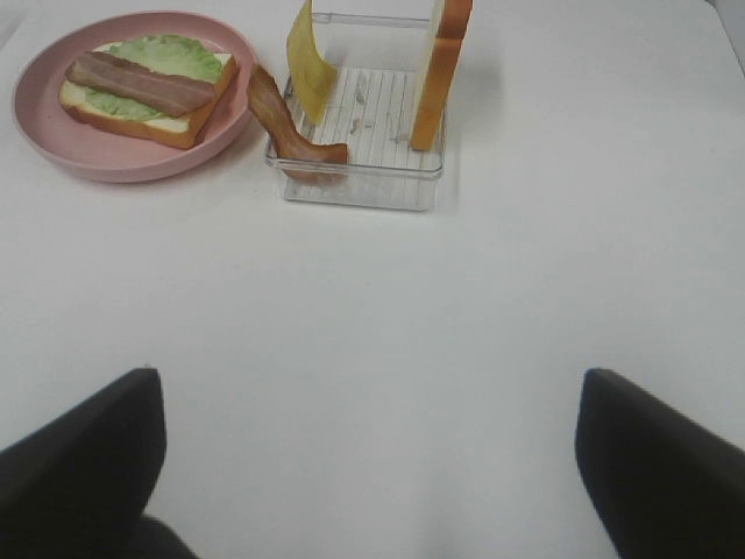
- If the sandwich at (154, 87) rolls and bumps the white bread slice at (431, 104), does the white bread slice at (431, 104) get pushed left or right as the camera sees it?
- Right.
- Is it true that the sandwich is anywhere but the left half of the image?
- No.
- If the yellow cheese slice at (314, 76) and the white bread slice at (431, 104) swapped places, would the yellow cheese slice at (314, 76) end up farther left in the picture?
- No.
